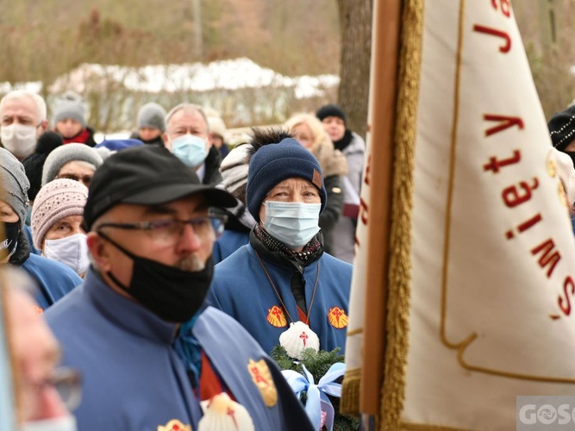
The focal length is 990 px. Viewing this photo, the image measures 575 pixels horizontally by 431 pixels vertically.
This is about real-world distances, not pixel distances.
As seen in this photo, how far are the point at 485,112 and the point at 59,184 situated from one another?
3.52 meters

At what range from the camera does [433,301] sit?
2.64 m

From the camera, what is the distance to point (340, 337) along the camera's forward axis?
4720 millimetres

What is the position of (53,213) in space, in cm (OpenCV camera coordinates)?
(-130, -1, 551)

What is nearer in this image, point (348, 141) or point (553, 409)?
point (553, 409)

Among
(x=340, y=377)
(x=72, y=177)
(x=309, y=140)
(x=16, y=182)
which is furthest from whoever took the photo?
(x=309, y=140)

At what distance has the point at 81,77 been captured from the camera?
66.4 feet

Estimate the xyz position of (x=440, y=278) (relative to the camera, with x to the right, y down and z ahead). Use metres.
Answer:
(0.40, 0.17, 2.63)

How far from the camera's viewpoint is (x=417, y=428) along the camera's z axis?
2.60 m

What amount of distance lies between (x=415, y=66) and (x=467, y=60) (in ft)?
0.51

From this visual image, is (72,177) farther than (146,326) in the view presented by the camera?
Yes

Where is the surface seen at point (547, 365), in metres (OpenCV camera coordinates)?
(0.69, 0.40, 2.64)

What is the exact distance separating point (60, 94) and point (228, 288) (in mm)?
15749

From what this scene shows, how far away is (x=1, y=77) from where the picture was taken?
759 inches

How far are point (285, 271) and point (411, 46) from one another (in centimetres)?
241

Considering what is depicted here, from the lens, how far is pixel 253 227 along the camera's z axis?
548cm

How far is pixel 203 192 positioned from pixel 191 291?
0.96 feet

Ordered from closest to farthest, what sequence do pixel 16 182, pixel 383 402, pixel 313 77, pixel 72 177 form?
pixel 383 402 → pixel 16 182 → pixel 72 177 → pixel 313 77

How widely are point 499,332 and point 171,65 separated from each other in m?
19.9

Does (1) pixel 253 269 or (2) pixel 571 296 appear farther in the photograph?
(1) pixel 253 269

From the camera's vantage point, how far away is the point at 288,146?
202 inches

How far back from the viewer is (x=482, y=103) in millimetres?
2637

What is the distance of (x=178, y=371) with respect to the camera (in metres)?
2.94
